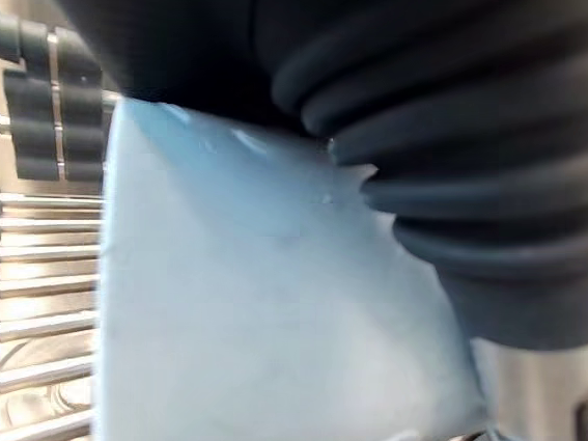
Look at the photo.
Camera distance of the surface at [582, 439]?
It's 7.0 centimetres away.
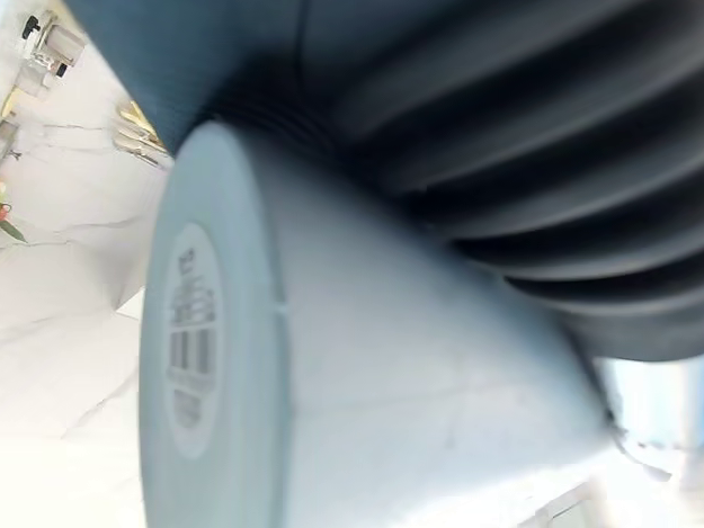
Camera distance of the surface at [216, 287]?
It's 6.3 centimetres away.
